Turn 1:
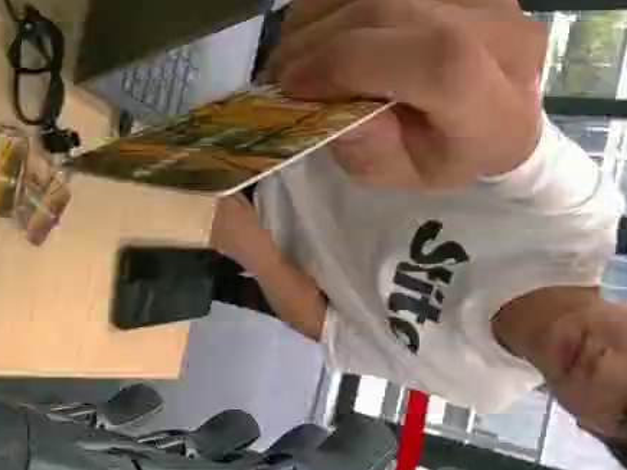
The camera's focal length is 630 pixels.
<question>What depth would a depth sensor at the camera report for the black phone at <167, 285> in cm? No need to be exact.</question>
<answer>61cm.</answer>
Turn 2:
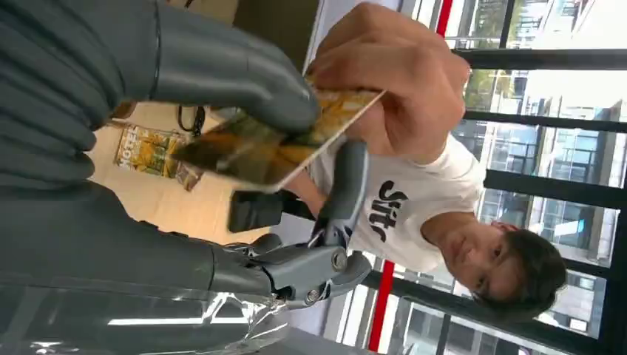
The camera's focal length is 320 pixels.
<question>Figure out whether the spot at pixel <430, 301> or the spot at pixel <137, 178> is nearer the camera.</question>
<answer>The spot at pixel <137, 178>.</answer>
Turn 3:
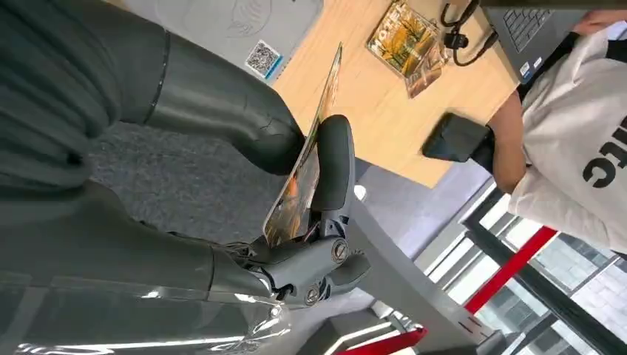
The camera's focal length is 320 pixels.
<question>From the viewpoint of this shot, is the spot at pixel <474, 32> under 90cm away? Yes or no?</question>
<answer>Yes.</answer>
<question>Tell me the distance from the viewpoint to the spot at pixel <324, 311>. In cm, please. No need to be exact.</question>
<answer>301cm.</answer>
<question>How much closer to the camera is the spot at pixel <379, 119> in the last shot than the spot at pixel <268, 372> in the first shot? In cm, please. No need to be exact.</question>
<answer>254cm.</answer>
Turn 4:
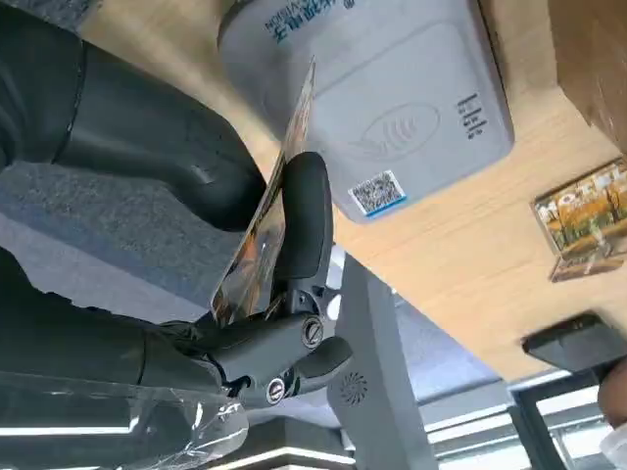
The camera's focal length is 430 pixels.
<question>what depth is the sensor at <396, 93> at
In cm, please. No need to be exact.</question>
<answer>16cm.</answer>
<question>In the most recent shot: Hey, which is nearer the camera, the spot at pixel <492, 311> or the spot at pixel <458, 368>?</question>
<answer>The spot at pixel <492, 311>.</answer>
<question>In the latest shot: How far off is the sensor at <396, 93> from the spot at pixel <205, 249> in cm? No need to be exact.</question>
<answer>131cm.</answer>
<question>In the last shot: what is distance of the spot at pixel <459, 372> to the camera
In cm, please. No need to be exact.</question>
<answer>304cm.</answer>
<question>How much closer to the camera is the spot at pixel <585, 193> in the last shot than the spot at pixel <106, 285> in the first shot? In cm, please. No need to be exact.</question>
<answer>27cm.</answer>
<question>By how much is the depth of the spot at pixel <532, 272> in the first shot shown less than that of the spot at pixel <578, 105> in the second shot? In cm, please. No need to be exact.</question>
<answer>207cm.</answer>
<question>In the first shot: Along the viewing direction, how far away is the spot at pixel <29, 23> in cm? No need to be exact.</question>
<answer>41cm.</answer>
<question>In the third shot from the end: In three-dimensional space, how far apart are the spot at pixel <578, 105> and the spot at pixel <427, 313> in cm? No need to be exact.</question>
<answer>242cm.</answer>
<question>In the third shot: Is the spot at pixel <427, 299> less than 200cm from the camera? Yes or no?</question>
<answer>Yes.</answer>
